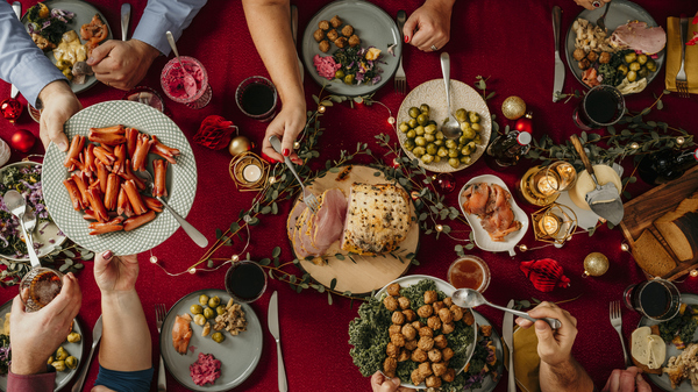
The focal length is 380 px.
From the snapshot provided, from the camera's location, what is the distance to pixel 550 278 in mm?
2230

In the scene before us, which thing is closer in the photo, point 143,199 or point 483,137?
point 143,199

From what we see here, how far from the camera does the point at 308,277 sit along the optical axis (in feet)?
7.36

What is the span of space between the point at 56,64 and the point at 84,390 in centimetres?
192

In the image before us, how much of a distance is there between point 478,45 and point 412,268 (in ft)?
4.96

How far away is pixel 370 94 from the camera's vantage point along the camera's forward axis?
239 centimetres

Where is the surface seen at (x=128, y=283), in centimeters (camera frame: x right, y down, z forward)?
(-121, 48, 209)

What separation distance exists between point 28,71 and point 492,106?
265cm

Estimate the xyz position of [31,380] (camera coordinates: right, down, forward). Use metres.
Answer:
(-1.62, 0.95, 1.95)

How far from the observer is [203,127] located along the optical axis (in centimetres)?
227

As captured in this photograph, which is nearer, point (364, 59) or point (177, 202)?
point (177, 202)

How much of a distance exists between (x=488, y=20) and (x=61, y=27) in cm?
266

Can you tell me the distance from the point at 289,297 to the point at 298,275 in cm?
14

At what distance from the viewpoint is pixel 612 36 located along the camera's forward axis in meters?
2.33

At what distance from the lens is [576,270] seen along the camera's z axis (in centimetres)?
235

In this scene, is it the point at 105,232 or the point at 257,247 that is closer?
the point at 105,232

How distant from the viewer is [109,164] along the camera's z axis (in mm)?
1791

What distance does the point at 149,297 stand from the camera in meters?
2.29

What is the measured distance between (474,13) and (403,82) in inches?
27.5

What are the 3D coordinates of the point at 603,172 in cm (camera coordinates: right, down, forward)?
(148, -14, 221)

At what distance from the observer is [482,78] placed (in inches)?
96.2
